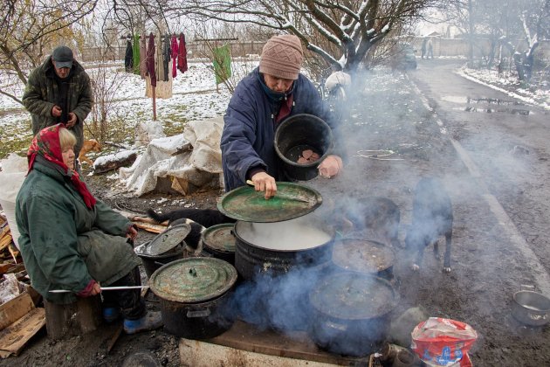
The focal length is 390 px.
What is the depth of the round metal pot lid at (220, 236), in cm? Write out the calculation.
Edge pixels: (202, 238), (235, 238)
Physical size ≈ 29.6 cm
Size in the image = 235 - 202 = 33 px
Distance = focal length × physical size / size in the image = 390 × 29.6 / 33 = 349.8 cm
